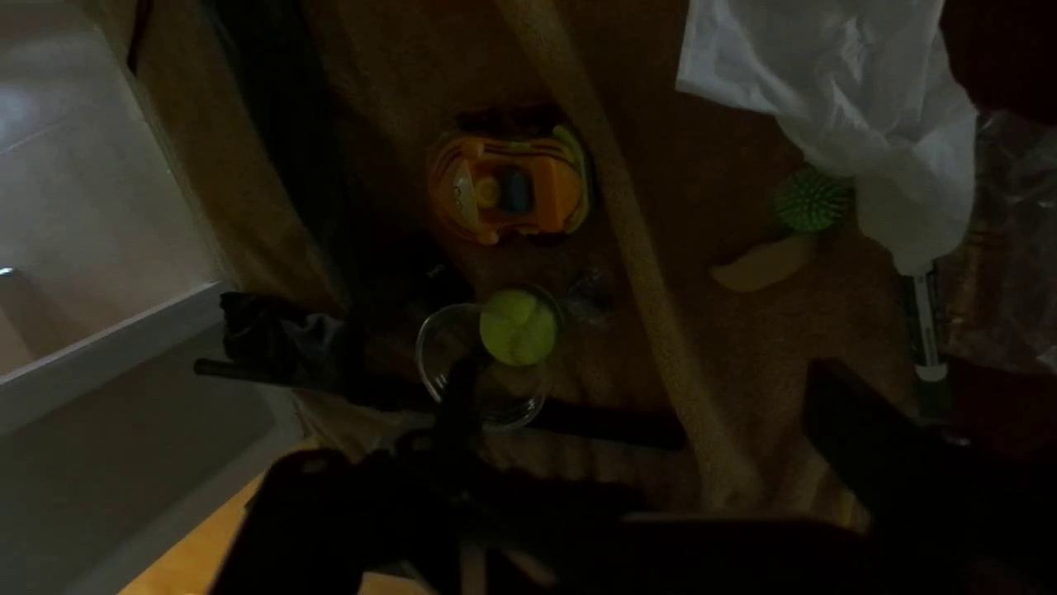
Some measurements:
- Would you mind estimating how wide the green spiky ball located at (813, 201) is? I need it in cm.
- 4 cm
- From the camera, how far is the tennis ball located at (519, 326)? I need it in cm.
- 45 cm
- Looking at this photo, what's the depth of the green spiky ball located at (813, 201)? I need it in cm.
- 35 cm
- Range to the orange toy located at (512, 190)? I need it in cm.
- 40 cm
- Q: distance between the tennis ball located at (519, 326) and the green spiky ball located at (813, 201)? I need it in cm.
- 21 cm
